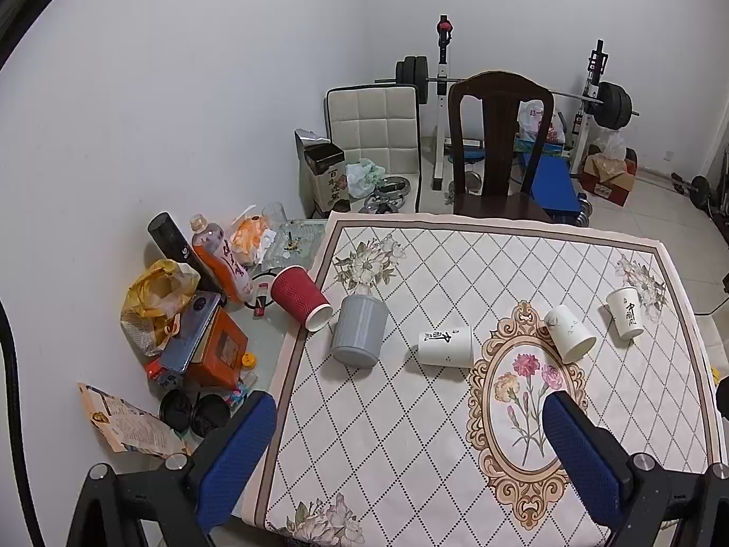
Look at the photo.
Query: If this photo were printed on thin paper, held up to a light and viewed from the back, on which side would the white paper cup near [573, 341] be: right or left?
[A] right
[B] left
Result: [B] left
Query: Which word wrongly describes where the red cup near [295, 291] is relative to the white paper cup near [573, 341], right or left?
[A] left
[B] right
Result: [B] right
